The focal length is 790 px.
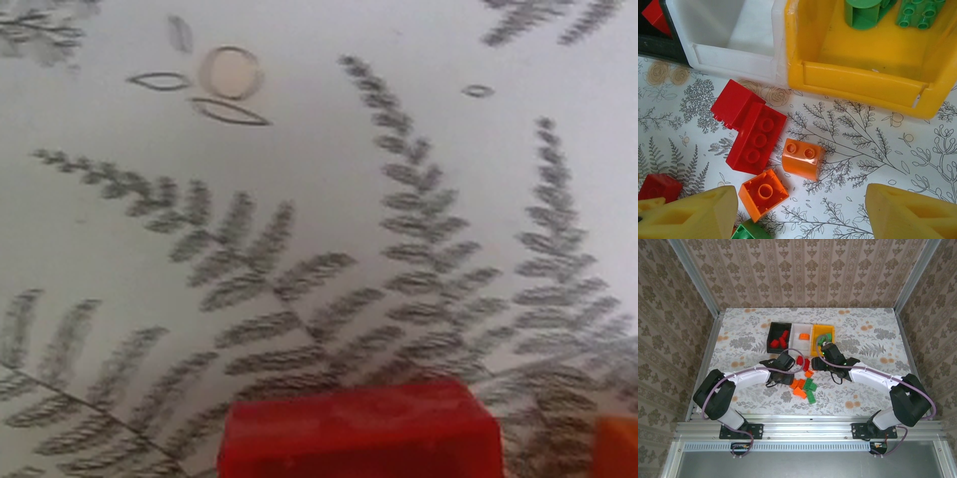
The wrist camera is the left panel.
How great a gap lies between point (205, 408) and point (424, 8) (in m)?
0.06

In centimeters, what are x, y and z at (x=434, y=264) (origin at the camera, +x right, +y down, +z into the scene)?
(1.6, 0.4, 11.0)

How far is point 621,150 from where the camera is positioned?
4.35 inches

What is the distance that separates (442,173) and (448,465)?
4.0 cm

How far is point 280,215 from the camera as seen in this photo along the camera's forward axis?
0.357 ft

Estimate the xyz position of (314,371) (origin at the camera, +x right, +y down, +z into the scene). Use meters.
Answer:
(-0.001, 0.019, 0.111)

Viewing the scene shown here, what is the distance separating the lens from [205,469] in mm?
111

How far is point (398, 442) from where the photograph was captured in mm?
89

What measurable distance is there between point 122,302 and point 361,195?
0.04 meters

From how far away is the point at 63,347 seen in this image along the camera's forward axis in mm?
109

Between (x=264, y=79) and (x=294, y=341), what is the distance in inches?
1.42

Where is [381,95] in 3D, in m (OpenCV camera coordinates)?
(0.008, -0.019, 0.108)

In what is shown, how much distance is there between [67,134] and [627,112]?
77 mm

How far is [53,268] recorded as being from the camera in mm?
108

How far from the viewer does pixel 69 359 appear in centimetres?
10.9

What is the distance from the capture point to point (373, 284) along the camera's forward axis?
110 millimetres

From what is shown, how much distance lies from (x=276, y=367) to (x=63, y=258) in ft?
0.11

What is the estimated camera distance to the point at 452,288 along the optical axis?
111mm
